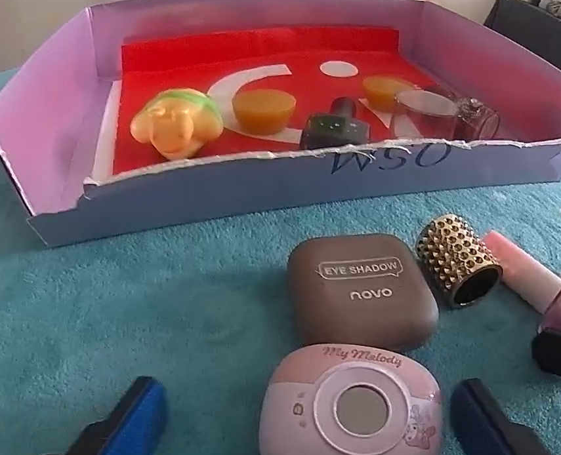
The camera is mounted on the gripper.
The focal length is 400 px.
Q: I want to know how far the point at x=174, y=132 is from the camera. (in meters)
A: The camera is separated from the point at x=174, y=132 by 0.186m.
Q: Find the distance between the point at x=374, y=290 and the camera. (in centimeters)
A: The distance between the lens and the point at x=374, y=290 is 13.0cm.
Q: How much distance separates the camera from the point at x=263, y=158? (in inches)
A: The z-distance from the camera to the point at x=263, y=158 is 5.8in.
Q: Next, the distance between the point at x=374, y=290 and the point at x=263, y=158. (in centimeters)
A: Going straight from the point at x=374, y=290 to the point at x=263, y=158 covers 6.1cm.
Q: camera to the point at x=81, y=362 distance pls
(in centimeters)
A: The point at x=81, y=362 lies at roughly 12.3cm from the camera.
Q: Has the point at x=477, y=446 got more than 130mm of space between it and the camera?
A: No.
